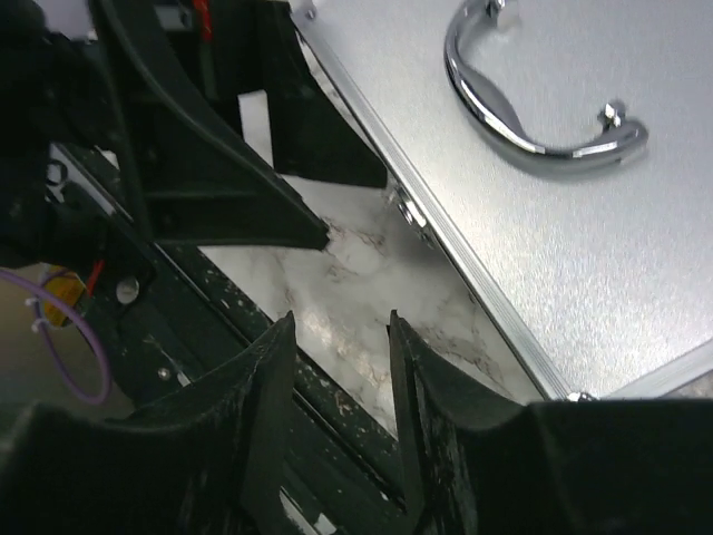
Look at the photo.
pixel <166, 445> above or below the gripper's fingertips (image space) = below
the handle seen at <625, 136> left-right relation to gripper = right
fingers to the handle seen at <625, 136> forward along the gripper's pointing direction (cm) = 6.1
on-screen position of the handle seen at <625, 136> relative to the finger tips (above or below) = above
